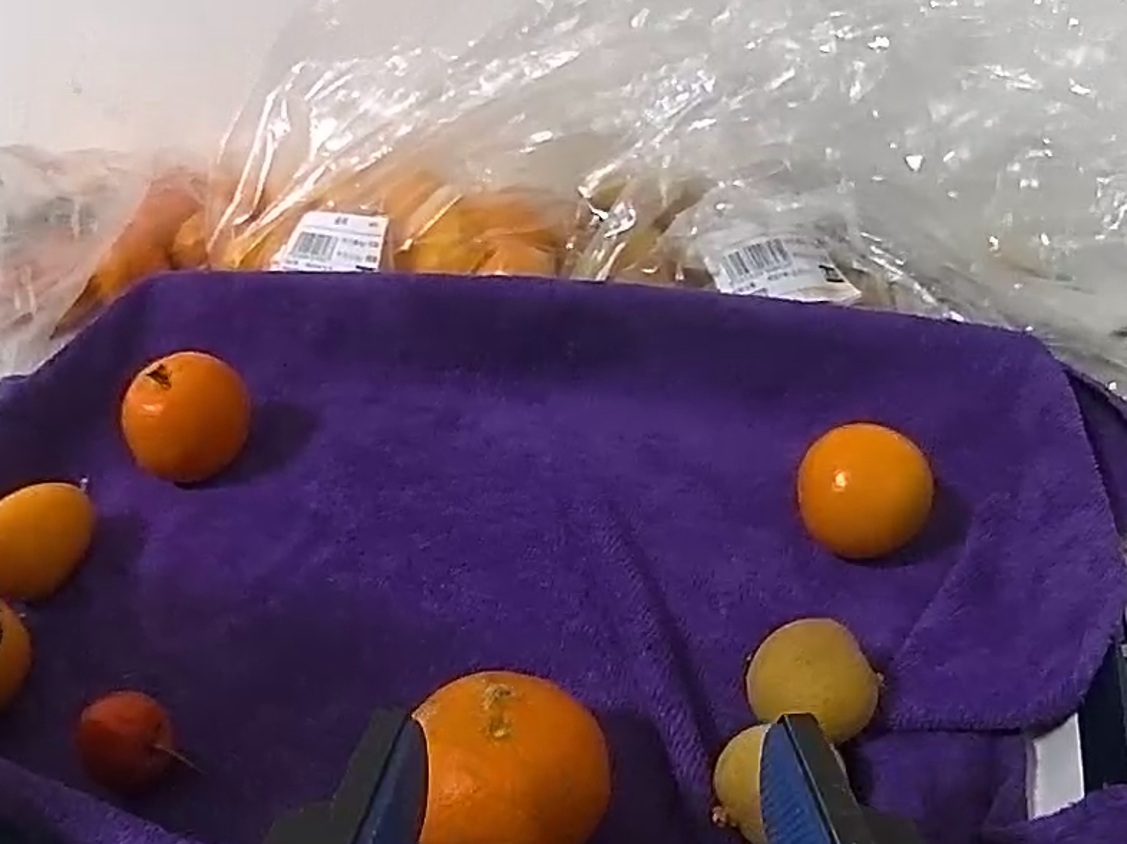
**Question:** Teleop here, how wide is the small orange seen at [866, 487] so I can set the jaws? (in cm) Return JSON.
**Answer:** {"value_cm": 3.5}

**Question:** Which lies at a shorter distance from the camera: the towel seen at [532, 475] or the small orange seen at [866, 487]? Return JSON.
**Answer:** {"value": "small orange"}

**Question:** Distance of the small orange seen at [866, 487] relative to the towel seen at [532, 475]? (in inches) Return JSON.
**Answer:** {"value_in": 3.8}

